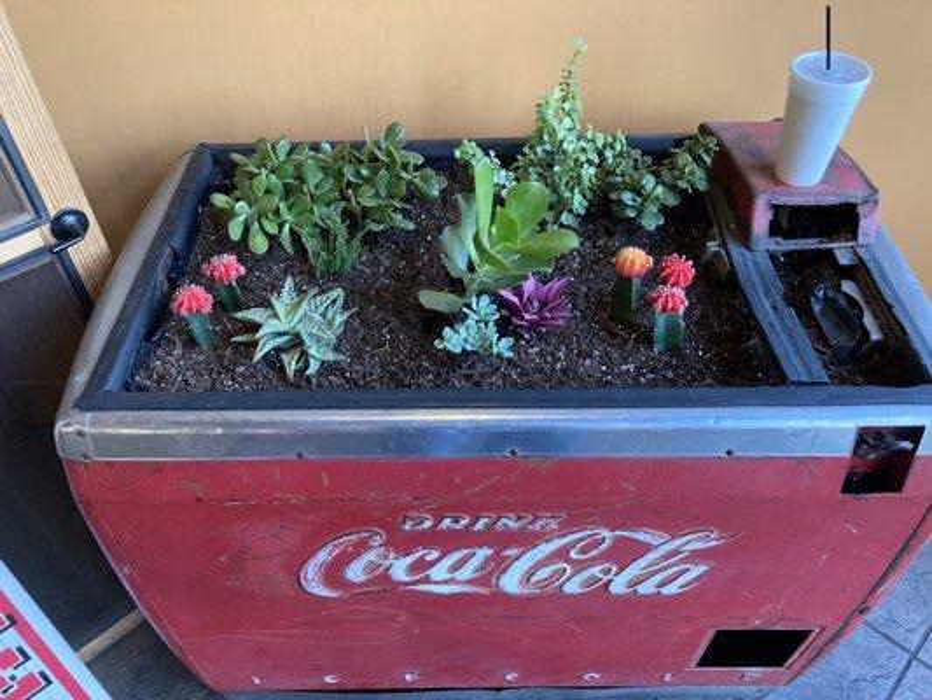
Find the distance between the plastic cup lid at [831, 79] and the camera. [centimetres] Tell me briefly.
Along the camera's viewing axis, the plastic cup lid at [831, 79] is 141.8 cm out.
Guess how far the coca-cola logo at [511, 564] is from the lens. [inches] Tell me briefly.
The distance from the camera to the coca-cola logo at [511, 564] is 56.0 in.
